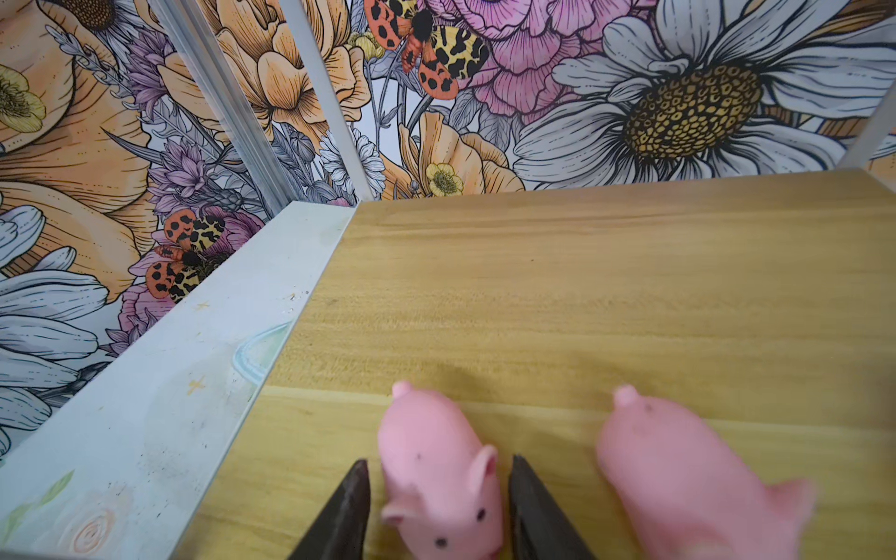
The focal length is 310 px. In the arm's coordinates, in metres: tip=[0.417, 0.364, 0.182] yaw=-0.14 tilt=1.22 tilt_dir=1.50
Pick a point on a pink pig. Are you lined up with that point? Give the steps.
Pink pig: pixel (437, 504)
Spot straight below the gripper: (436, 475)
Error right in the image ≈ 0.002 m
Error up in the image ≈ -0.010 m
Image right, in the arm's axes = (cos(yaw), sin(yaw)) = (cos(-0.14), sin(-0.14)) = (0.990, -0.140)
Image up, in the arm's axes = (-sin(yaw), cos(yaw)) = (0.140, 0.990)
Move = error right · image right + error up · image up = 0.002 · (0.990, -0.140) + (-0.010) · (0.140, 0.990) = (0.001, -0.010) m
New position = tip + move = (0.417, 0.364) + (0.001, -0.010) = (0.418, 0.354) m
Length of the move = √(0.001² + (-0.010)²) = 0.010 m
Lined up (within 0.02 m)? 0.010 < 0.02, so yes
